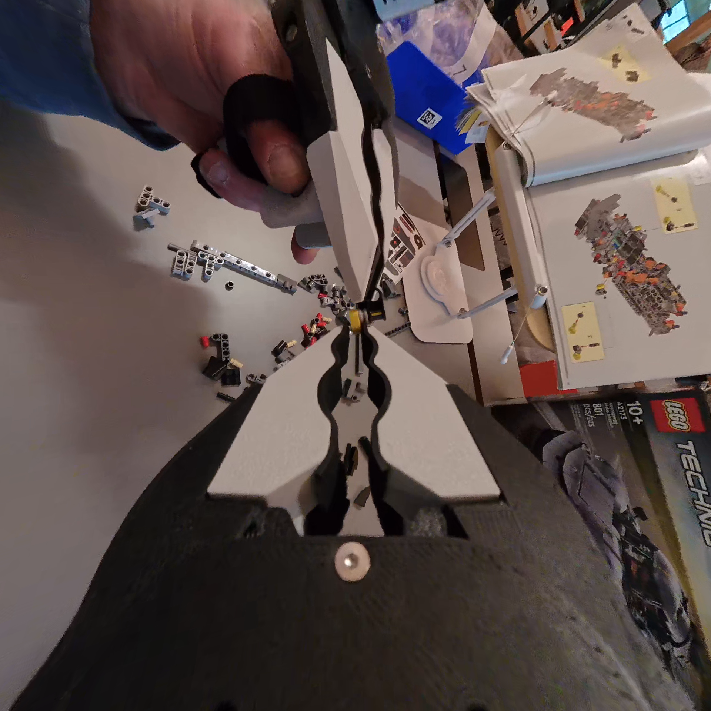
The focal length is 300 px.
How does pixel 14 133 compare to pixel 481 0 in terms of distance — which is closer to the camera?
pixel 14 133

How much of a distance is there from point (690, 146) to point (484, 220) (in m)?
0.376

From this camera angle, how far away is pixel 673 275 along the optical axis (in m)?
0.328

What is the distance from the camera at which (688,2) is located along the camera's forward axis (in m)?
4.763

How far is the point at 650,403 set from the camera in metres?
0.375

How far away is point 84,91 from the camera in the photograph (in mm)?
162

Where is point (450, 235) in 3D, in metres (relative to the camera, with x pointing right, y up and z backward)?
(0.165, 0.209, -0.518)

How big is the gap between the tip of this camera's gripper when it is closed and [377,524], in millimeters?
295

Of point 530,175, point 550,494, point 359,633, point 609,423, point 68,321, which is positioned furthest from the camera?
point 609,423

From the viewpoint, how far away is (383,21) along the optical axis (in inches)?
6.41

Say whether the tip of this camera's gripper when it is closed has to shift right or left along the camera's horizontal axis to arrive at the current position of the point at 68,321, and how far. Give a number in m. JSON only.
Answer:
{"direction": "left", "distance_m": 0.221}

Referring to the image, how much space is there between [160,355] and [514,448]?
11.06 inches

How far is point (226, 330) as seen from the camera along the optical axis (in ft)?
0.977

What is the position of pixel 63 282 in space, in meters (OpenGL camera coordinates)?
(-0.227, 0.057, -0.232)

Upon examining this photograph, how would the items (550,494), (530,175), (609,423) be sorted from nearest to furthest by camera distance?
(550,494)
(530,175)
(609,423)

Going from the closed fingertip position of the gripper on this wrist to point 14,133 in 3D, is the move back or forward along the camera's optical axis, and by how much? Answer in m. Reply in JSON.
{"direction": "forward", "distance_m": 0.081}

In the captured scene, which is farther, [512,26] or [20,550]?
[512,26]

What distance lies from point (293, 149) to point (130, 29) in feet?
0.342

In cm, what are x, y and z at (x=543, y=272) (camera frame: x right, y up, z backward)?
(21.6, 9.6, -34.3)

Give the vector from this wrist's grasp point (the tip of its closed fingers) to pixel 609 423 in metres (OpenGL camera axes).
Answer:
(0.347, -0.108, -0.255)

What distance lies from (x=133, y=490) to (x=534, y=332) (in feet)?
1.387

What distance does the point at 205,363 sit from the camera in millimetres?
280

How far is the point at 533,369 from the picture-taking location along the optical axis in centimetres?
208.2

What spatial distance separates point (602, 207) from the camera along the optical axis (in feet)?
1.127

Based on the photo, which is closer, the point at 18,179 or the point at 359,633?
the point at 359,633

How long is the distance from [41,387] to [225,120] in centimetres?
22.4

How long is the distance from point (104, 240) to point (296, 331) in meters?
0.185
